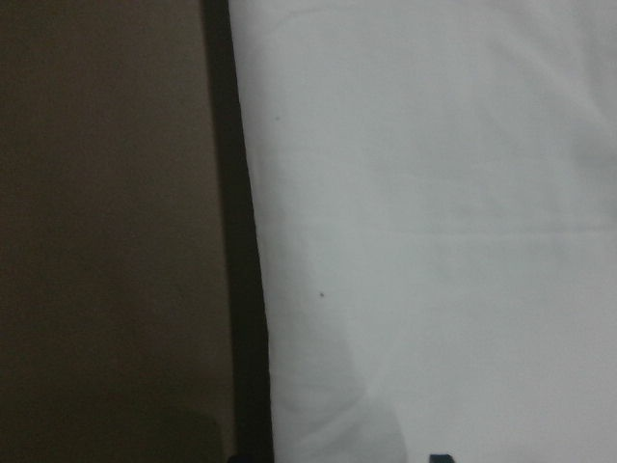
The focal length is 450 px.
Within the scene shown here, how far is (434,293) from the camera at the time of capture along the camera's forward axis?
20.4cm

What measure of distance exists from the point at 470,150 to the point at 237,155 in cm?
12.4

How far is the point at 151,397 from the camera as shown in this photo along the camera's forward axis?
0.483ft

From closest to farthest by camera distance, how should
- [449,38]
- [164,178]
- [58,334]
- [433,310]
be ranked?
[58,334] → [164,178] → [433,310] → [449,38]

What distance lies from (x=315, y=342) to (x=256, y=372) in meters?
0.026

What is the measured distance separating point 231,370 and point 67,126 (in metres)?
0.100

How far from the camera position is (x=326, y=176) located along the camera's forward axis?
0.615 ft

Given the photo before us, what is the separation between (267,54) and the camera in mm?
185

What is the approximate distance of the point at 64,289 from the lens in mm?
141

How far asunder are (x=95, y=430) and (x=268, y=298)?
0.230 ft

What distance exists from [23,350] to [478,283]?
0.615 ft

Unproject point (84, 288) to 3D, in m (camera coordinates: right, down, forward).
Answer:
(-0.072, 0.018, 0.144)

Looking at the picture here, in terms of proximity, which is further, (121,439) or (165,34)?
(165,34)

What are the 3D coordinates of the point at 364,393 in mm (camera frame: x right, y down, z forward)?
(23, 64, 181)

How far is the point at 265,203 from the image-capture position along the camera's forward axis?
0.575ft

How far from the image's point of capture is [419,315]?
19.9 centimetres

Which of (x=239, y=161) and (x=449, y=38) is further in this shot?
(x=449, y=38)

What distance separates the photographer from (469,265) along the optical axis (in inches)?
8.50

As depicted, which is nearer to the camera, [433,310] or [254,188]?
[254,188]

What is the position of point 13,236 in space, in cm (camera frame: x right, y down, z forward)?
(-9.0, 0.1, 13.7)

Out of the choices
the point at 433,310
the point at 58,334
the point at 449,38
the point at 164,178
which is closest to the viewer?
the point at 58,334

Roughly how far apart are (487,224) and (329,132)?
0.316 feet

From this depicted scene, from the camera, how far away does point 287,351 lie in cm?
17.0
